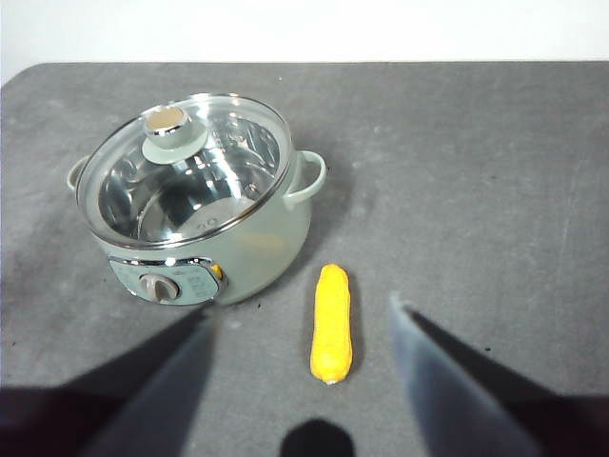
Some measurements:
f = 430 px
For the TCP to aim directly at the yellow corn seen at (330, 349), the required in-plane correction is 18 mm right and 186 mm down.
